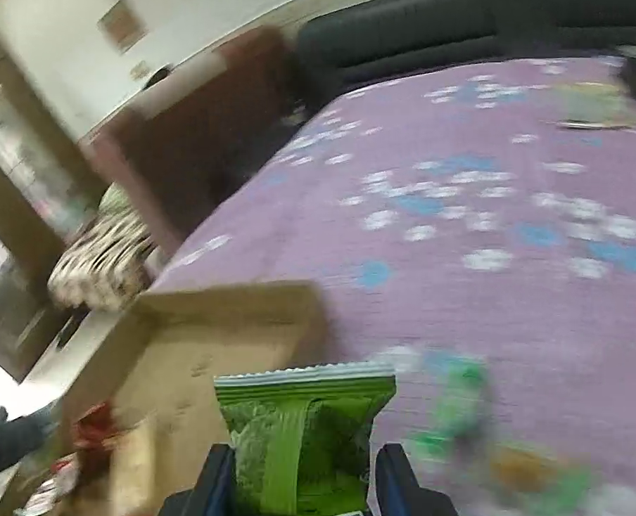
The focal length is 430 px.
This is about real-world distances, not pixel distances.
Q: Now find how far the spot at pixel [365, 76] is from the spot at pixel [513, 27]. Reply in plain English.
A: It comes to 0.58 metres.
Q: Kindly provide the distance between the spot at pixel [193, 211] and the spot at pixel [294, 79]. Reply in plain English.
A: 0.71 metres or so.
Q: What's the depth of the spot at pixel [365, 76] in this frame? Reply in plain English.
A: Looks like 1.51 metres.
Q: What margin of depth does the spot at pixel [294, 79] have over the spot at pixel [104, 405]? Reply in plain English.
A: 1.42 metres behind.
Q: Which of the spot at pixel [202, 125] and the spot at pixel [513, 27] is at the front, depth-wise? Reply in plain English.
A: The spot at pixel [513, 27].
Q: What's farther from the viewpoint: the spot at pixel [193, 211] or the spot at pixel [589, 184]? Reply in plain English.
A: My answer is the spot at pixel [193, 211].
